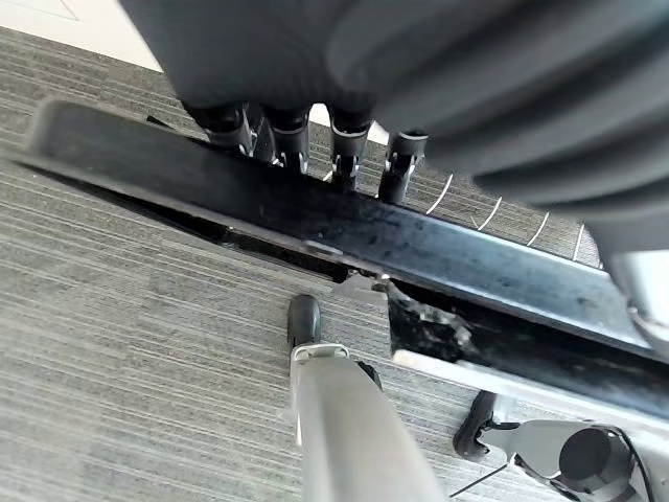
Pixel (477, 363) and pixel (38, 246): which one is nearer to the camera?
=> Pixel (477, 363)
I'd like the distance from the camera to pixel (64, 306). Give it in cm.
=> 63.7 centimetres
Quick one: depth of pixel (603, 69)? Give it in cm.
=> 5.2 centimetres
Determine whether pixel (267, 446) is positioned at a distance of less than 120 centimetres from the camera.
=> Yes
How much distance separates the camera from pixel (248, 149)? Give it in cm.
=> 12.8 centimetres
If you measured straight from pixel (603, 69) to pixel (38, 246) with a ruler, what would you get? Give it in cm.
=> 86.5 centimetres
